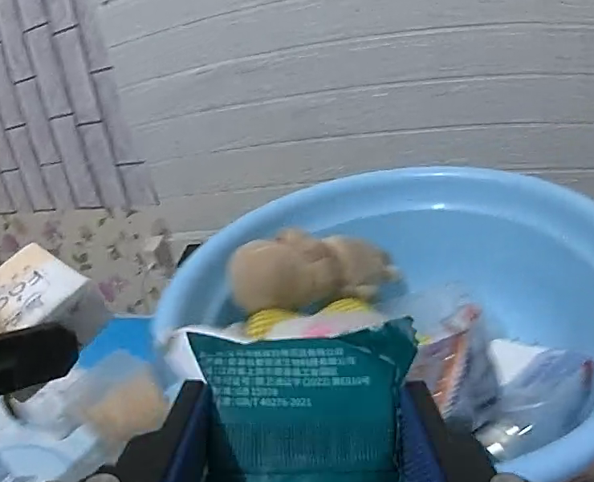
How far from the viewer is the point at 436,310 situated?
0.297 m

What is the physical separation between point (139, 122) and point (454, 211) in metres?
0.682

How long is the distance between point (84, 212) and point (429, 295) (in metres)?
0.887

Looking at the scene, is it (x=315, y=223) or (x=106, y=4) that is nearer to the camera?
(x=315, y=223)

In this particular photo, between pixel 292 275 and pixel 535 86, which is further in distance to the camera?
pixel 535 86

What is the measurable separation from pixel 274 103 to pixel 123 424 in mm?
590

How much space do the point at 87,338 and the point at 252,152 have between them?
0.691m

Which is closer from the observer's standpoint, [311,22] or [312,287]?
[312,287]

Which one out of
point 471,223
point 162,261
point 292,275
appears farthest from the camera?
point 162,261

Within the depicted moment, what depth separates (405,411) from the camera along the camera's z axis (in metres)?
0.106

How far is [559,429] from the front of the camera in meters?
0.175

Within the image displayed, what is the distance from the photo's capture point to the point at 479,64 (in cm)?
64.0

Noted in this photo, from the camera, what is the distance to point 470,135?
0.701m

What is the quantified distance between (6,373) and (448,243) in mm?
279

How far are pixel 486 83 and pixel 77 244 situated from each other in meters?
0.912

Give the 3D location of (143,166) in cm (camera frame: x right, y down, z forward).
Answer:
(-29.1, -14.3, 89.7)

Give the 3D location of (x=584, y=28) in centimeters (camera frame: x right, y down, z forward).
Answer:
(40.1, -30.4, 56.0)

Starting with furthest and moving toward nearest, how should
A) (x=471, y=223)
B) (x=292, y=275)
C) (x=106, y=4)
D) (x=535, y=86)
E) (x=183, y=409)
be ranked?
(x=106, y=4) > (x=535, y=86) > (x=471, y=223) > (x=292, y=275) > (x=183, y=409)

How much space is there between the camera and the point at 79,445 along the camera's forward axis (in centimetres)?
29.0

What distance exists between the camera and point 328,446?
11.4cm

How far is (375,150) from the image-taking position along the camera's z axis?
2.485 ft

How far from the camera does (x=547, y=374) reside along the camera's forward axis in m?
0.199

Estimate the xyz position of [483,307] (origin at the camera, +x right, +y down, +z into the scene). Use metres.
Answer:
(0.120, 0.042, 0.298)
